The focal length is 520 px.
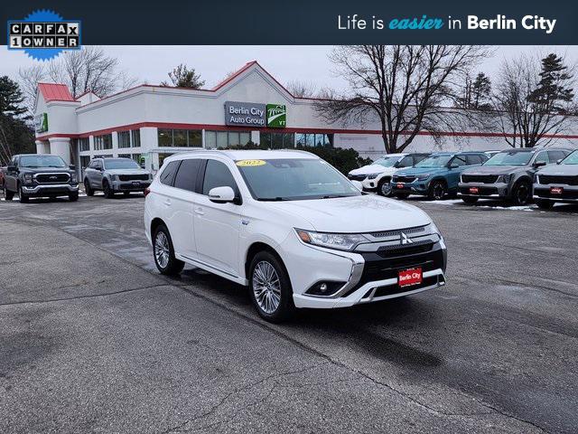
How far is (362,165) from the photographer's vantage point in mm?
36188

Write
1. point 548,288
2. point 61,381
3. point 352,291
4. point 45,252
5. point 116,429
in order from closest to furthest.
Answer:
point 116,429 → point 61,381 → point 352,291 → point 548,288 → point 45,252

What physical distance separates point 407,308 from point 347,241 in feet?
4.87

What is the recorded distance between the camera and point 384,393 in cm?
377

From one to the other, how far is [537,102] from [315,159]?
3804 cm

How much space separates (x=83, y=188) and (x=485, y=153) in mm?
24727

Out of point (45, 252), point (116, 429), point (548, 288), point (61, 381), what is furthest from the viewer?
point (45, 252)

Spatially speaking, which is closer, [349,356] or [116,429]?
[116,429]

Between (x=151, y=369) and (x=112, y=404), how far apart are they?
1.98 feet

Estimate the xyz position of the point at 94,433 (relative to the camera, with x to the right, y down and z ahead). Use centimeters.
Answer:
(-122, 136, 329)

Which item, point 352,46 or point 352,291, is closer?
point 352,291

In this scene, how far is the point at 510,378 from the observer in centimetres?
402

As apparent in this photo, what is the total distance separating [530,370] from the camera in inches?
164

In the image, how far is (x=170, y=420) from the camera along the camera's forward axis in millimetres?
3422

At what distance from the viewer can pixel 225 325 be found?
209 inches

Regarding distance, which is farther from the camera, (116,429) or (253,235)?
(253,235)

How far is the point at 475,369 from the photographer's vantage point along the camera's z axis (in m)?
4.20

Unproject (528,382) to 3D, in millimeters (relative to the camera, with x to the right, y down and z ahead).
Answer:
(1804, 1247, 3943)

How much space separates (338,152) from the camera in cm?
3512

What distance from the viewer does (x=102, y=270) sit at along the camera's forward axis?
26.5ft

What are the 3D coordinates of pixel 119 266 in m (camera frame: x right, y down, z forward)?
(-2.71, 0.79, 8.39)

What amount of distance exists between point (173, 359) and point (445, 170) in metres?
16.9

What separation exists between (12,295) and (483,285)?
20.0ft
